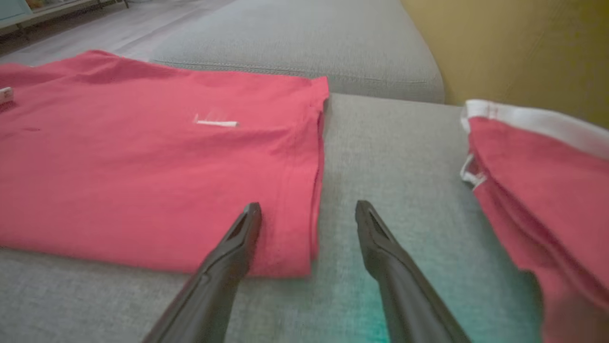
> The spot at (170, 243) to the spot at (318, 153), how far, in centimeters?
About 8.9 centimeters.
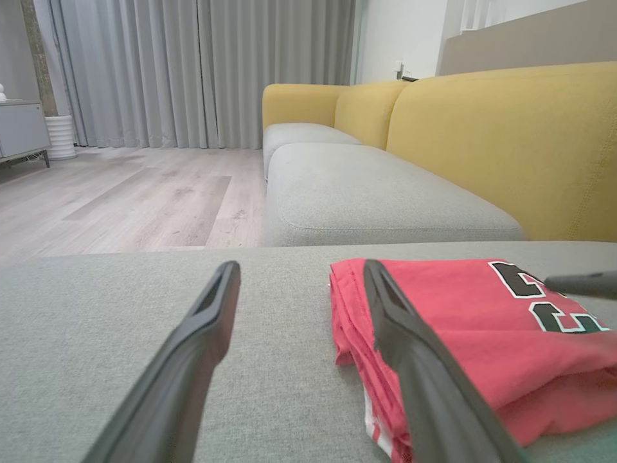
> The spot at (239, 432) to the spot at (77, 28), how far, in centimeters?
About 406.6 centimeters.
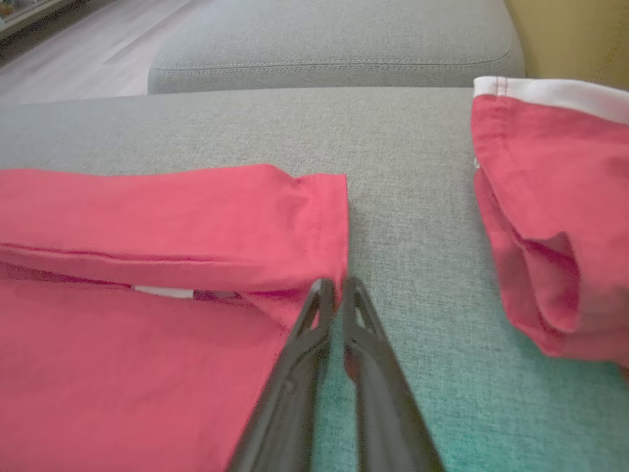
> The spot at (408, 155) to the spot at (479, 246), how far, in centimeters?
About 7.8 centimeters.
